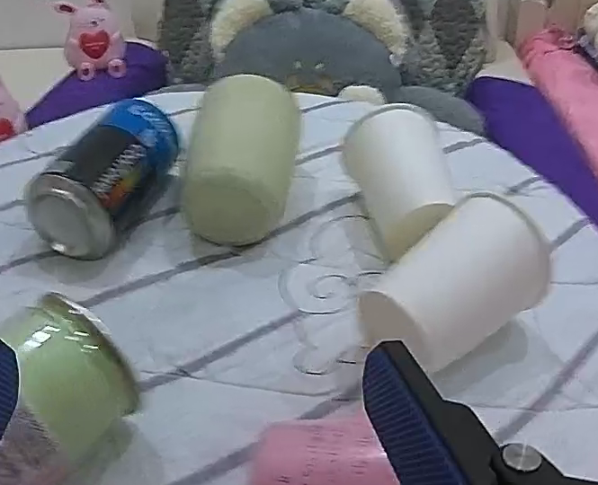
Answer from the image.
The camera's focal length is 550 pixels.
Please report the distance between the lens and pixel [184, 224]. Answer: Approximately 0.356 m
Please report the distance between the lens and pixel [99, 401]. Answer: Approximately 0.197 m
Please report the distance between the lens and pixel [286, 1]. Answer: Approximately 0.922 m
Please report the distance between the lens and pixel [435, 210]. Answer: Approximately 0.305 m
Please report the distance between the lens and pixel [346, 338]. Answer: Approximately 0.289 m
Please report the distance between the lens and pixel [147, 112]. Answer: Approximately 0.359 m
